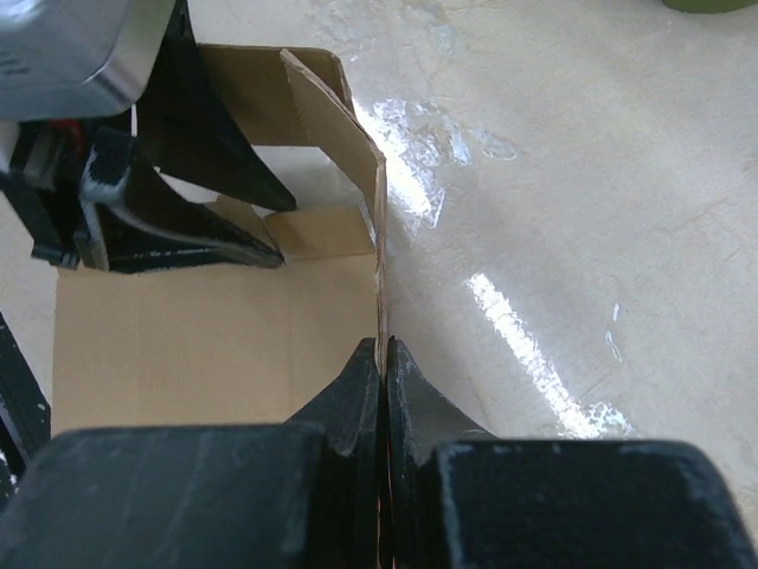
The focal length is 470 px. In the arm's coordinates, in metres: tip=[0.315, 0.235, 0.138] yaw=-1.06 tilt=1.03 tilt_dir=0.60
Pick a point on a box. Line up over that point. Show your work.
Box: at (222, 343)
Where the gripper would land: (414, 353)
Offset right in the image: about -0.114 m
Offset up in the image: about 0.005 m
Image right, in the arm's axes = (cos(yaw), sin(yaw)) = (cos(-1.06), sin(-1.06)) = (0.489, -0.872)
Image up, in the arm's axes = (-sin(yaw), cos(yaw)) = (0.872, 0.489)
Move = offset right * image right + offset up * image up = -0.114 * (0.489, -0.872) + 0.005 * (0.872, 0.489) = (-0.051, 0.102) m
Target = tip + move = (0.315, 0.235) + (-0.051, 0.102) = (0.264, 0.337) m
Length of the move = sqrt((-0.051)^2 + 0.102^2) = 0.114 m
Already lined up (within 0.02 m)? 0.114 >= 0.02, so no
